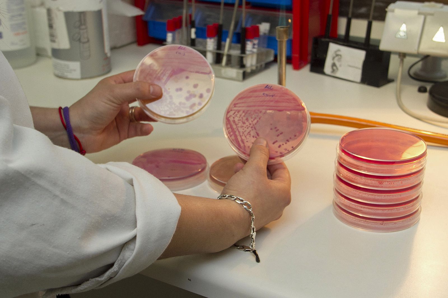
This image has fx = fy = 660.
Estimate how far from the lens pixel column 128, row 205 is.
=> 55.4cm
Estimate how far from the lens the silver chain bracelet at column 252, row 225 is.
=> 63.0cm
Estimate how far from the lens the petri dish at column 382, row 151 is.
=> 68.6cm
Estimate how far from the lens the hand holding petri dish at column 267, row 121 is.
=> 71.9cm
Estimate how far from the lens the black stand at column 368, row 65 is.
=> 98.7cm
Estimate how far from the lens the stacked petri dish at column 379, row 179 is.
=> 63.5cm
